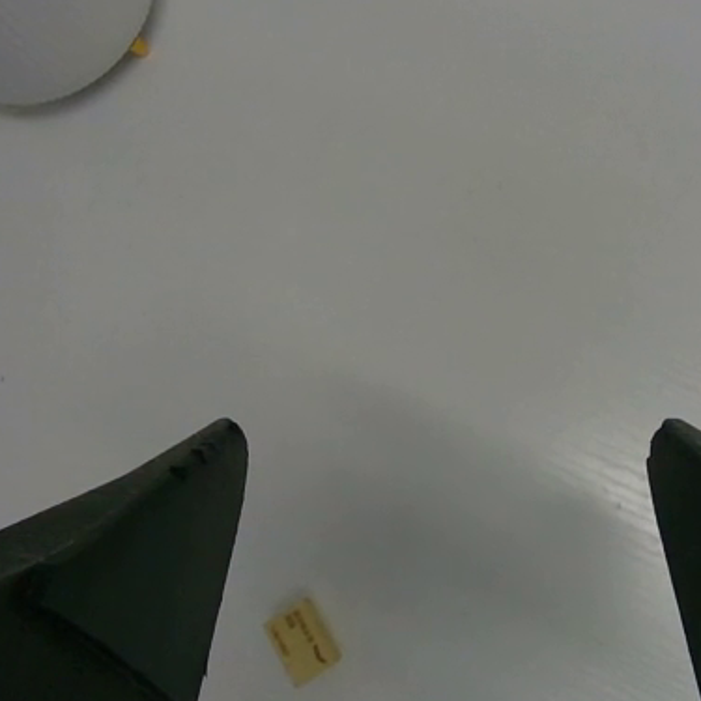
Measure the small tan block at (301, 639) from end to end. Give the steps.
True size ≈ 3.0 cm
Edge pixels: (286, 612), (320, 673)
Apparent size = sqrt((320 - 286)^2 + (673 - 612)^2) = 70 px
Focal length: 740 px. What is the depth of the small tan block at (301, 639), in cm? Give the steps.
Distance = focal length * true size / apparent size = 740 * 3.0 / 70 = 31.7 cm
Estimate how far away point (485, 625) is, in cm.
32.8
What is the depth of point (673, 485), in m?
0.132
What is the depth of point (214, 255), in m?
0.394
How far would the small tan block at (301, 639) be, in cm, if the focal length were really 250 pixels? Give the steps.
Distance = focal length * true size / apparent size = 250 * 3.0 / 70 = 10.7 cm
